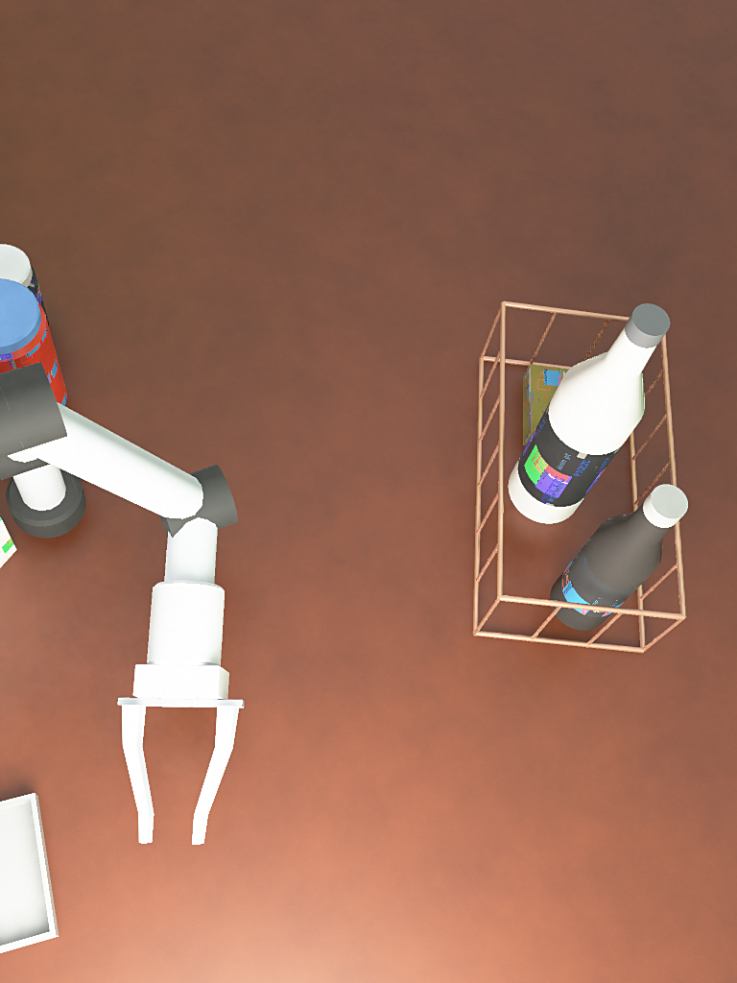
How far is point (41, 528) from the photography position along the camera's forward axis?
941 millimetres

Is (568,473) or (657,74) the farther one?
(657,74)

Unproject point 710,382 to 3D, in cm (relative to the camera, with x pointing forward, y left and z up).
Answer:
(113.7, -38.1, 12.1)

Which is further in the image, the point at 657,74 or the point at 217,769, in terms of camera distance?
the point at 657,74

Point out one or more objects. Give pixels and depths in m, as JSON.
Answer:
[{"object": "bottle", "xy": [618, 558], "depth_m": 0.855}]

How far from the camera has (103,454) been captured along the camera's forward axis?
2.384 feet

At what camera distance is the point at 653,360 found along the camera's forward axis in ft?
3.74

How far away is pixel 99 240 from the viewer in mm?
1122

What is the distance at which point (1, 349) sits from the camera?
881 mm

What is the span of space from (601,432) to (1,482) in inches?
22.29

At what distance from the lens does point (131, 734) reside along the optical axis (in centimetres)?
79.6

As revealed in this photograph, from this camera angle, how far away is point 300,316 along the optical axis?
1.11m

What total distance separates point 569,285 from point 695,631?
0.42m

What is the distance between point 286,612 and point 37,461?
26.7cm

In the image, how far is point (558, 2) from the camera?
54.47 inches

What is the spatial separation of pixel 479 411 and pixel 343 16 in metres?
0.60

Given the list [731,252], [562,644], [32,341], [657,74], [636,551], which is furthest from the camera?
[657,74]

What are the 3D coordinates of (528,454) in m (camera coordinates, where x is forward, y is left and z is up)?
(0.977, -0.153, 0.035)
